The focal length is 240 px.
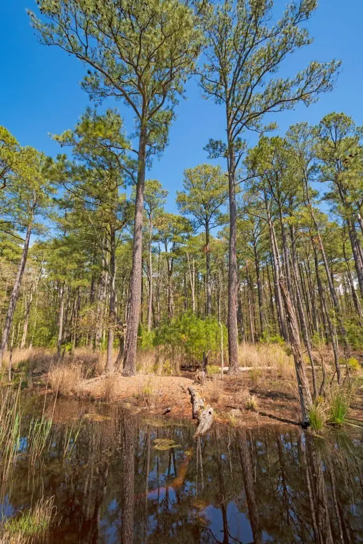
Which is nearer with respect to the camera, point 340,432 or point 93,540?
point 93,540

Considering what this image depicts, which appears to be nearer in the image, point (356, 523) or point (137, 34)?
point (356, 523)

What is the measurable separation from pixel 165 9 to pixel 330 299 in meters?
39.1

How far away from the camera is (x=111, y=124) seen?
931cm

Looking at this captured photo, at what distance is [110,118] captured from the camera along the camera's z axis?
31.1 ft

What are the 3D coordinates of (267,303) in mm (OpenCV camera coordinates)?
(13539, 4919, 37719)

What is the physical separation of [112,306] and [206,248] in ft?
30.5

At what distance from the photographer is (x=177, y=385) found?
23.6 feet

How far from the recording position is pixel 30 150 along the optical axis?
12.5 metres

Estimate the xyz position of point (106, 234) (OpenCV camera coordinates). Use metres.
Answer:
(-3.54, -1.78, 11.20)

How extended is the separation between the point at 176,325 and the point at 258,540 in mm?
8895

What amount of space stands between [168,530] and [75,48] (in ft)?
41.6

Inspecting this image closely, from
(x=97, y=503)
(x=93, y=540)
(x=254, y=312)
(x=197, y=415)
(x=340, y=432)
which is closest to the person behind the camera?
(x=93, y=540)

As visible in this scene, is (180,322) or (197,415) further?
(180,322)

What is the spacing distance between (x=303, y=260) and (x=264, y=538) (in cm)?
2828

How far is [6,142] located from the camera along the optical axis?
1020 cm

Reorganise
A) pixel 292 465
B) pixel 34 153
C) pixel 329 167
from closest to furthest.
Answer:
1. pixel 292 465
2. pixel 34 153
3. pixel 329 167

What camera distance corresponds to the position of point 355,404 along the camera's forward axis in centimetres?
556

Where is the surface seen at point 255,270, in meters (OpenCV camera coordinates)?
(8.29, -0.21, 26.75)

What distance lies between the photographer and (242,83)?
10.5m

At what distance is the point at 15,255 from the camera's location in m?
18.0

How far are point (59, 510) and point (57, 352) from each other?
50.3ft

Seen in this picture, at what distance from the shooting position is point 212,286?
1118 inches
